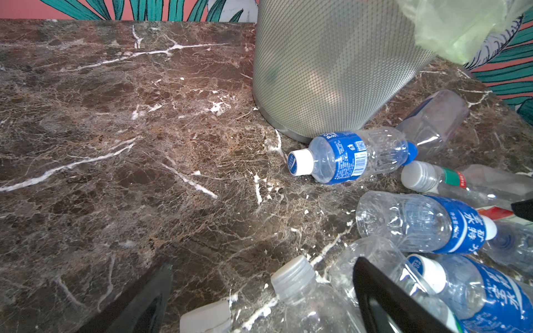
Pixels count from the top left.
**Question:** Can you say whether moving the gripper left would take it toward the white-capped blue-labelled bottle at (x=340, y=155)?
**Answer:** no

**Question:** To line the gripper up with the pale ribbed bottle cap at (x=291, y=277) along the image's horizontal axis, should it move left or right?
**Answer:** right

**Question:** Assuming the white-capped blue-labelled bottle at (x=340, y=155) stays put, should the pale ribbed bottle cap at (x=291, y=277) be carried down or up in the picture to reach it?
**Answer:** up

